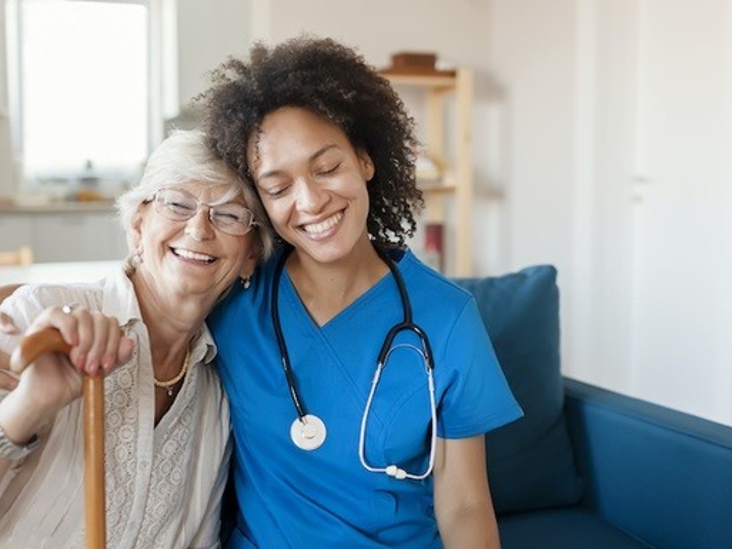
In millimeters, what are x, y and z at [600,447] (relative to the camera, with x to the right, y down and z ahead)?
(477, 352, 1962)

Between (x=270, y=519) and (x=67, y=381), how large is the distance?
1.72ft

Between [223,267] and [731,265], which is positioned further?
[731,265]

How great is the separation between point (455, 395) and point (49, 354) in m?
0.59

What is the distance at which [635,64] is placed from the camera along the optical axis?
14.1ft

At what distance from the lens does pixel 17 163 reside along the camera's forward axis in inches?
258

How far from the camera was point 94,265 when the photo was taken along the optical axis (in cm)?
279

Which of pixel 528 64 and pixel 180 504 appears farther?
pixel 528 64

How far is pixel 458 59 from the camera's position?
5005mm

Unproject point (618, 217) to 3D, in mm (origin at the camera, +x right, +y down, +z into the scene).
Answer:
(1141, -258, 4353)

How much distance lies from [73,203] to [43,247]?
0.36 m

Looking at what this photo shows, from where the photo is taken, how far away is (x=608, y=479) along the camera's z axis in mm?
1954

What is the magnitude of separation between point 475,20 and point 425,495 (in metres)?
3.96

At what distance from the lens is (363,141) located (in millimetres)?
1481

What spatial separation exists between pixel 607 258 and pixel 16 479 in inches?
139

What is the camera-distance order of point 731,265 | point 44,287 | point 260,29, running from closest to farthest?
1. point 44,287
2. point 731,265
3. point 260,29

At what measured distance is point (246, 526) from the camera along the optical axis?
1.58 metres

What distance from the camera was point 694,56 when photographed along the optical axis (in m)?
3.86

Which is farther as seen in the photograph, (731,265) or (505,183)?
(505,183)

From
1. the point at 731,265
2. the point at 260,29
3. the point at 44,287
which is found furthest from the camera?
the point at 260,29

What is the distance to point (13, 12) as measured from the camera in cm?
641

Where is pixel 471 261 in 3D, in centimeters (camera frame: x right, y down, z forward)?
(56, -7, 506)

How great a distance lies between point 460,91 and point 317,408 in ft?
11.2
